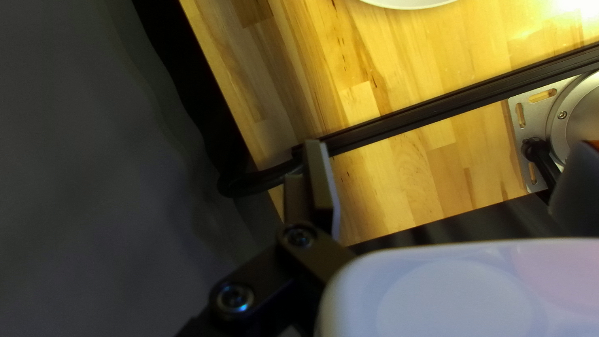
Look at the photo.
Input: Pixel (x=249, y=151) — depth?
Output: About 48.9 cm.
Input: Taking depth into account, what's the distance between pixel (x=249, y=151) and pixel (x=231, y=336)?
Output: About 40.6 cm.
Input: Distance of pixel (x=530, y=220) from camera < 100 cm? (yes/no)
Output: Yes.
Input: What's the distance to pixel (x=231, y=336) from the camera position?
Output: About 8.8 cm.
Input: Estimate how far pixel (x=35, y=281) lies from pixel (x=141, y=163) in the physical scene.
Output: About 18.1 cm.
